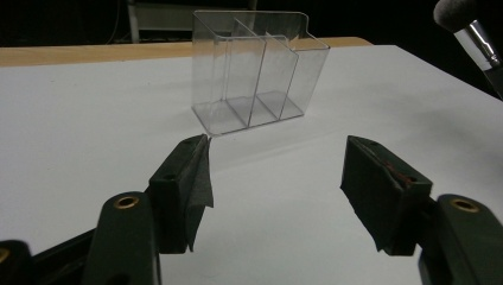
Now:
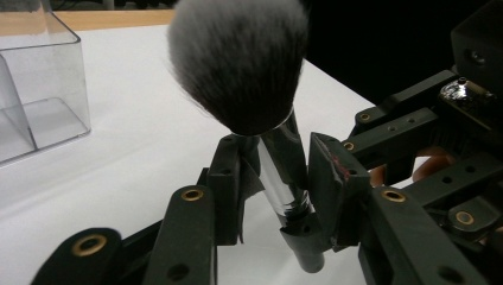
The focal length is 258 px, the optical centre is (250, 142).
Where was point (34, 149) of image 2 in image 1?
[278, 119]
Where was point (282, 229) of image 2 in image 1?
moved
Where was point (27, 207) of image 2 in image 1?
[282, 152]
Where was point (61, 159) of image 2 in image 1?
[291, 129]
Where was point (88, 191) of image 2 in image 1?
[312, 151]
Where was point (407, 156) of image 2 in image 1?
out of view
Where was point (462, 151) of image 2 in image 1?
out of view
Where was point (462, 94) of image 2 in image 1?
out of view
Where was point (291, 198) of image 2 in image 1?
moved
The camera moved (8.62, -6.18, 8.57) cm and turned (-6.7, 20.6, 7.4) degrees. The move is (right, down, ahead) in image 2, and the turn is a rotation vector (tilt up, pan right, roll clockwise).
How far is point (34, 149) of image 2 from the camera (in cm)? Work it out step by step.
Match in image 1: (278, 119)
Lens distortion: small
Without the rotation = (278, 119) rotated by (6.7, -20.6, -7.4) degrees = (178, 89)
Shift in x = 178 - 34 = 144 px
Pixels from centre = 178 - 250 = -72 px
Depth = (focal length * move right - pixels from centre * move ahead) / shift = (258 * 8.62 - (-72) * 8.57) / 144 = (2223.96 - (-617.04)) / 144 = 2841 / 144 = 19.7 cm
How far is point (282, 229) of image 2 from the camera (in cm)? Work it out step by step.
Match in image 1: it moved, so can't triangulate
Depth: about 10.8 cm
